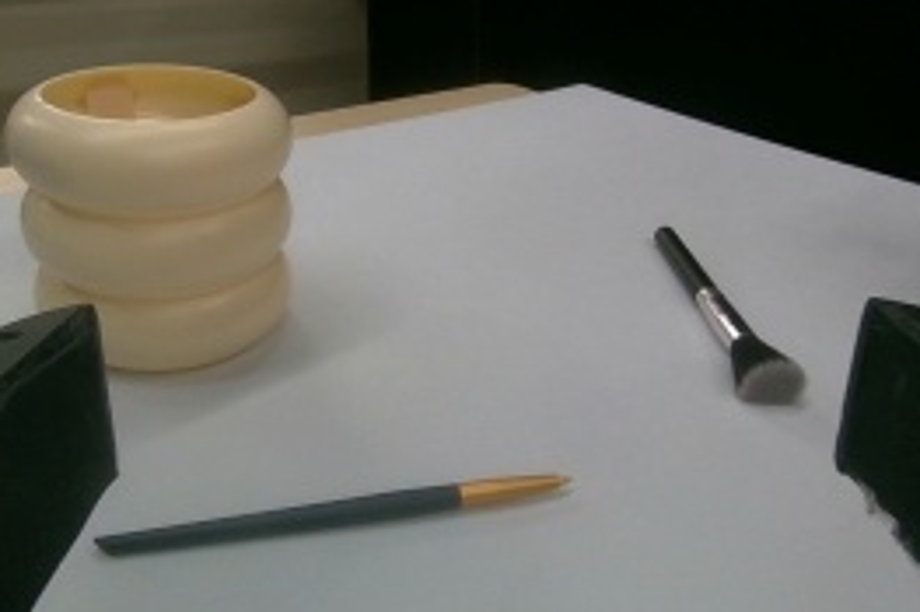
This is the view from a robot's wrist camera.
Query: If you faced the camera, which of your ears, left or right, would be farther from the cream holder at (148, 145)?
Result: left
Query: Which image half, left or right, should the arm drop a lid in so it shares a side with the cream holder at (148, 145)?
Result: left
